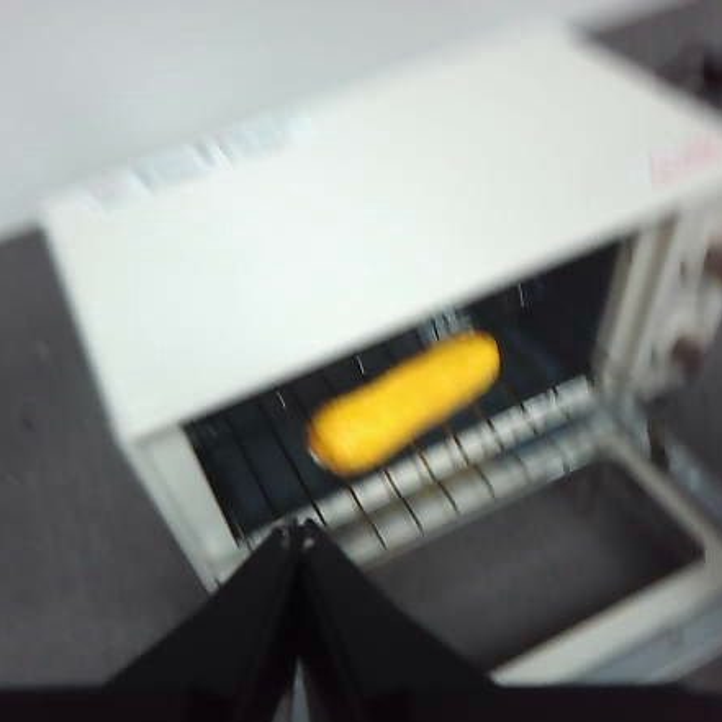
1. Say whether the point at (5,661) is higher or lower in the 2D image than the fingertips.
Lower.
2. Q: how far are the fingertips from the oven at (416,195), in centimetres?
30.6 centimetres.
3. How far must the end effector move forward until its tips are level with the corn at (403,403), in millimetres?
284 millimetres.
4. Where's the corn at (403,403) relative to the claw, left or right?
Right.
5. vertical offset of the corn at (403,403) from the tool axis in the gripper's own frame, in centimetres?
8.0 centimetres down.
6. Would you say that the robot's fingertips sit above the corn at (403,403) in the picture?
No.
